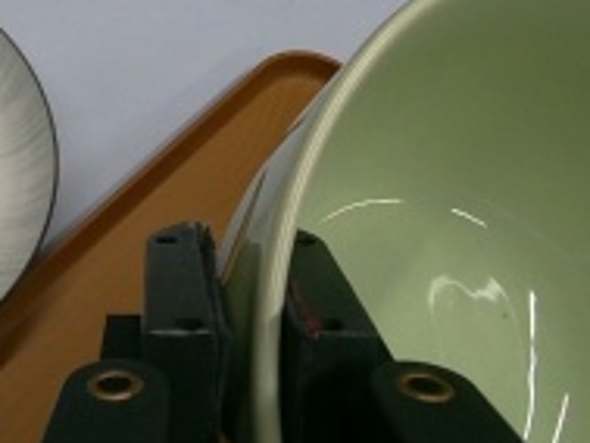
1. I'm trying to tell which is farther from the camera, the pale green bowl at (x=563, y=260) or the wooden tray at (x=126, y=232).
the wooden tray
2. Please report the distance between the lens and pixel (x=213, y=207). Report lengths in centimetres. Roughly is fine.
29 centimetres
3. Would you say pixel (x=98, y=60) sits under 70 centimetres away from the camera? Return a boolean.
true
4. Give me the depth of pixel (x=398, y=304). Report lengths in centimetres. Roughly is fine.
17 centimetres
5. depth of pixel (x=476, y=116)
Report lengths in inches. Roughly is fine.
6 inches
